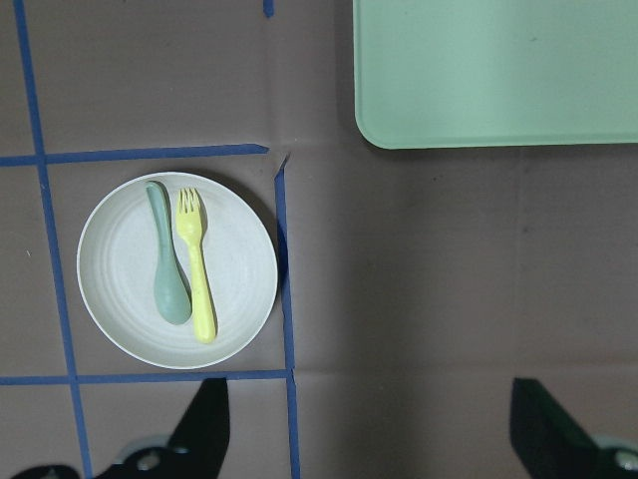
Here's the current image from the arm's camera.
Q: How wide should I open the fingers to get around the plate at column 118, row 239 (cm)?
A: 20.2 cm
Q: depth of the fork at column 189, row 209
(in cm)
A: 45.9 cm
